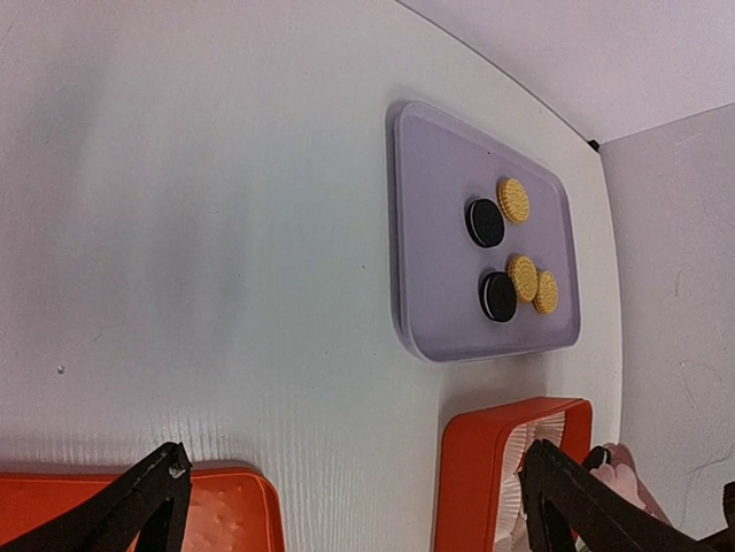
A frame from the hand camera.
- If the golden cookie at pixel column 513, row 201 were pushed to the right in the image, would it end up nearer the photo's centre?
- no
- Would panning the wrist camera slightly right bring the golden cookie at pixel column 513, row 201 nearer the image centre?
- yes
